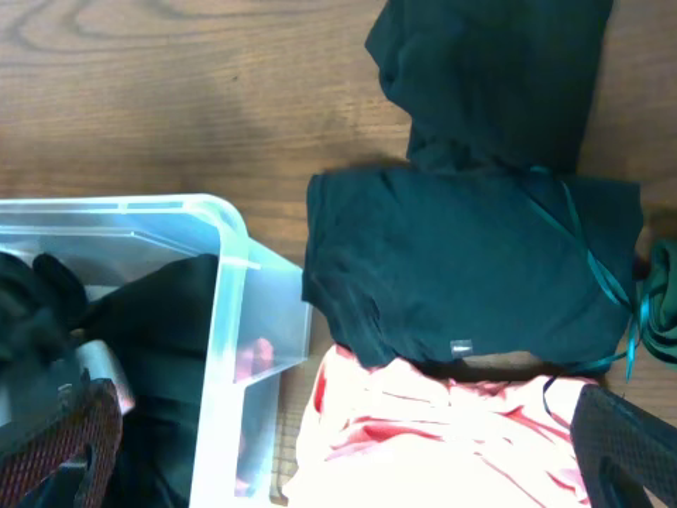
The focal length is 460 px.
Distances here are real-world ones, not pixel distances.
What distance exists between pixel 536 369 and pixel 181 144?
1.093 ft

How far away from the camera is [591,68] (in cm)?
28.0

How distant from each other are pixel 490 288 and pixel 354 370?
9.8 centimetres

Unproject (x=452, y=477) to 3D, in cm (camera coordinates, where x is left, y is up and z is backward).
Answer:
(-6.4, -12.6, -25.6)

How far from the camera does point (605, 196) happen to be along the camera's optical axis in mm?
252

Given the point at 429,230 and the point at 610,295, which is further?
the point at 429,230

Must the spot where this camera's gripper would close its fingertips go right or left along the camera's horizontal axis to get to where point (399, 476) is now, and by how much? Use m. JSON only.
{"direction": "right", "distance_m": 0.034}

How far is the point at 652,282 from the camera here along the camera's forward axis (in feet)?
0.773

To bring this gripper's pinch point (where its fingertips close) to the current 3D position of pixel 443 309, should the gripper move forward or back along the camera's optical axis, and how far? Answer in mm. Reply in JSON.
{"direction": "forward", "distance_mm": 175}

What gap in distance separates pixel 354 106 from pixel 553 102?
144mm

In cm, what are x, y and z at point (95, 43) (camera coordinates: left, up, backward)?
(24.7, 21.4, -46.4)

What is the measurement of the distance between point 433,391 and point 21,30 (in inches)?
22.64

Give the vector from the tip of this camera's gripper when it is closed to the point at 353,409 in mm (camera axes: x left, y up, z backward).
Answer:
(-8, -62, -189)

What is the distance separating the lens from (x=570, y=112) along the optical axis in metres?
0.275

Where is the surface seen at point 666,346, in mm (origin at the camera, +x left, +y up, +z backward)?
(-163, -46, -223)

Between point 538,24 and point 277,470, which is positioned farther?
point 277,470

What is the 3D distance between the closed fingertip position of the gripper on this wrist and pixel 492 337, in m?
0.188

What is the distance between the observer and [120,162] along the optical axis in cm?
42.5

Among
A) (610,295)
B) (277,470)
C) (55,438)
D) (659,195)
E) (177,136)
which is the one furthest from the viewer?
(177,136)

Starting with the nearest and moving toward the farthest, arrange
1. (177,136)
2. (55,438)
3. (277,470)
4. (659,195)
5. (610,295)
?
1. (55,438)
2. (610,295)
3. (659,195)
4. (277,470)
5. (177,136)

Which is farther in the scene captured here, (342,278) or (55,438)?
(342,278)

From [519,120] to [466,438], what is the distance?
18.6 cm

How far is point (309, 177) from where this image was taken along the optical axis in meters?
0.355

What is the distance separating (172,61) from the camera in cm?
42.4

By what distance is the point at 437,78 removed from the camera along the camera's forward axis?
0.256m

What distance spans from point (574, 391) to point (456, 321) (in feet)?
0.243

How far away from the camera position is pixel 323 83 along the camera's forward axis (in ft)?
1.196
